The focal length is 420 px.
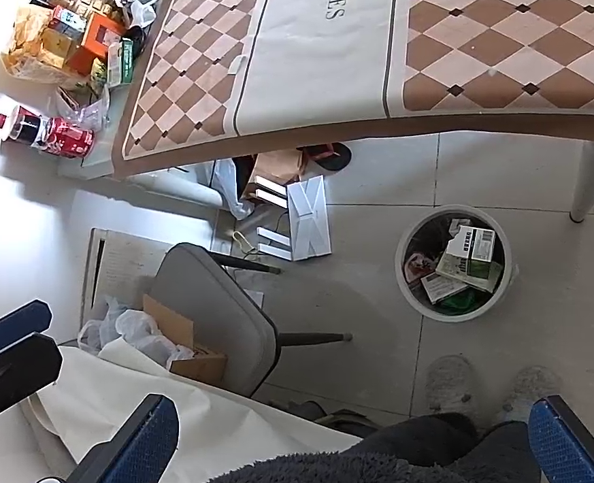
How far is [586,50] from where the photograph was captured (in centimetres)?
34.4

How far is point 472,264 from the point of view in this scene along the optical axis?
0.812 metres

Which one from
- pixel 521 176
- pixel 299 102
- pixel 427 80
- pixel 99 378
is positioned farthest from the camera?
pixel 521 176

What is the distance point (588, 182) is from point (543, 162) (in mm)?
405

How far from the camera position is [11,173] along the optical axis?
0.840 metres

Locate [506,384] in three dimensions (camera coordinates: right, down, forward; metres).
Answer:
(0.542, 0.371, 0.948)

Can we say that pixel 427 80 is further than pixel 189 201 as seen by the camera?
No

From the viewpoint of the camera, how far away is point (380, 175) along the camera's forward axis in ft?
4.174

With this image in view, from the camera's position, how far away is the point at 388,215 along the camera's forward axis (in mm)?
1232

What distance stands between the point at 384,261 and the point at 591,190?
65.2 centimetres

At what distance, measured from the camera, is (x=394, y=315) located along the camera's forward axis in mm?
1162

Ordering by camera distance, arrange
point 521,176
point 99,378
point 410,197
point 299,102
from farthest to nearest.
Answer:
1. point 410,197
2. point 521,176
3. point 99,378
4. point 299,102

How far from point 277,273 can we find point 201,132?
0.831m

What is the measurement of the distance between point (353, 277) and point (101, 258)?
73.9 cm

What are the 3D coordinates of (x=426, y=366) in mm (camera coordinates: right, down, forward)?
(355, 344, 1079)

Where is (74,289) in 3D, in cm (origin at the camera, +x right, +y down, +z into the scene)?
(-60.3, 11.4, 101.0)

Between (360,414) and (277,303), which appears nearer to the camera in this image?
(360,414)

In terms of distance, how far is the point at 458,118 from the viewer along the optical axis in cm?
43.9

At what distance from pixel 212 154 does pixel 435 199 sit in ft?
2.425

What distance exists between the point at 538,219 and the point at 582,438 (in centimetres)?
108.8

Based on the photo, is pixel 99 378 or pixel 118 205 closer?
pixel 99 378

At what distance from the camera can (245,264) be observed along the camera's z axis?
126.3 centimetres

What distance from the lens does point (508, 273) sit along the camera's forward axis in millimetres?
767
